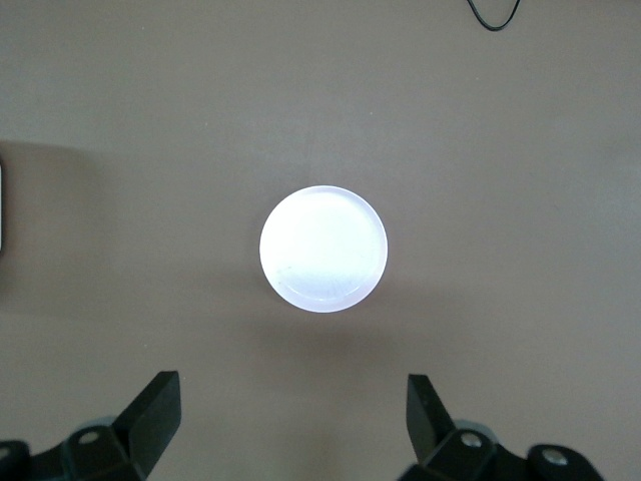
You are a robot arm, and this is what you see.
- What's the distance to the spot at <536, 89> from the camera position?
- roughly 0.554 meters
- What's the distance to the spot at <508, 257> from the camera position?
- roughly 0.577 meters
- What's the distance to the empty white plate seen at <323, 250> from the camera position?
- roughly 0.572 meters
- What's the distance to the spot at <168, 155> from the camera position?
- roughly 0.567 meters
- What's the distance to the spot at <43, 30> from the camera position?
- roughly 0.551 meters
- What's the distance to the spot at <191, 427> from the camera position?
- roughly 0.606 meters
